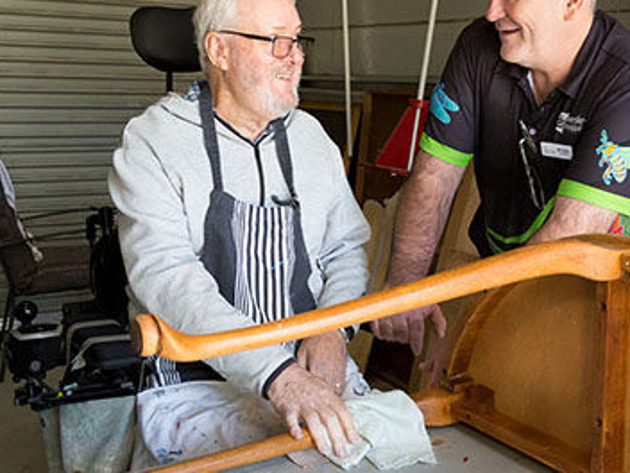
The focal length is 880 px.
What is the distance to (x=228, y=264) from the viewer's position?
75.9 inches

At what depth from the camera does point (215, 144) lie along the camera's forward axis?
6.38ft

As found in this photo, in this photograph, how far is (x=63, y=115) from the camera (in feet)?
18.5

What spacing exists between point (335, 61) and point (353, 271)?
335 centimetres

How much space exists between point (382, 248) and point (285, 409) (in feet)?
8.04

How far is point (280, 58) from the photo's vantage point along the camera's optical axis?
1953 mm

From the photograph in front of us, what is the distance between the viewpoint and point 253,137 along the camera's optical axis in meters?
2.01

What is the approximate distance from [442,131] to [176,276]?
802 millimetres

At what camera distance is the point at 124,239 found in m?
1.90

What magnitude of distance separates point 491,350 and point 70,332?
114cm

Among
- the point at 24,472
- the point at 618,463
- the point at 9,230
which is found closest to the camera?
the point at 618,463

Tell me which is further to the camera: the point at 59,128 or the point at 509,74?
the point at 59,128

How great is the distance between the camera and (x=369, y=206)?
4435mm

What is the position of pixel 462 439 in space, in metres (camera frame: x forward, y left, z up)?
(1.47, -0.25, -0.34)

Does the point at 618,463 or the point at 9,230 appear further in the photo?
the point at 9,230

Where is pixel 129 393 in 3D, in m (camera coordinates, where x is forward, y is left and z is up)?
(1.86, 0.38, -0.32)

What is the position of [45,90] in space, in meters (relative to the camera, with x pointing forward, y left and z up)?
(5.57, 1.66, 0.91)

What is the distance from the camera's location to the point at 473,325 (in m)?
1.51

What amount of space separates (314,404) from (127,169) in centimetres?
69

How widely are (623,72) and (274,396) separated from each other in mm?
1057

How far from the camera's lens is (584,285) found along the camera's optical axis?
1.28m

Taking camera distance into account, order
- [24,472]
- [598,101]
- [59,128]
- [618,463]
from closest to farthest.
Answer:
1. [618,463]
2. [598,101]
3. [24,472]
4. [59,128]

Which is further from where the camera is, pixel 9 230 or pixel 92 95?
pixel 92 95
